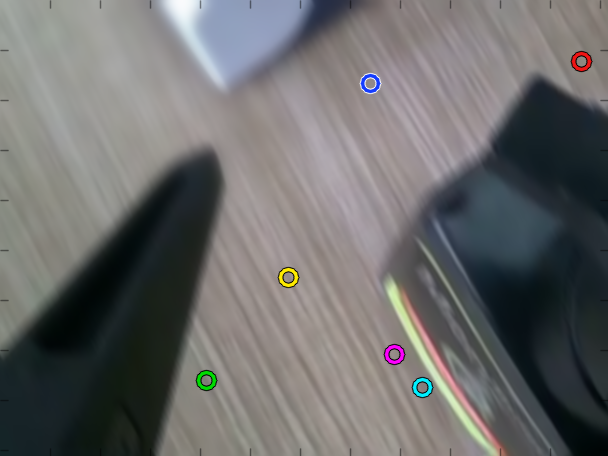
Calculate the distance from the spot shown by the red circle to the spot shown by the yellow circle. about 11.3 cm
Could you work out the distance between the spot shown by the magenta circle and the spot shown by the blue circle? about 8.3 cm
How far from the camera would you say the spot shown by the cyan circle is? about 17.8 cm
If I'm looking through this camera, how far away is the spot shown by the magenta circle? about 17.9 cm
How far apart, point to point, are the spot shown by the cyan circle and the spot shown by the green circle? about 6.4 cm
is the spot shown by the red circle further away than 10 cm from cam yes
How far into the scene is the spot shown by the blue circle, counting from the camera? about 18.4 cm
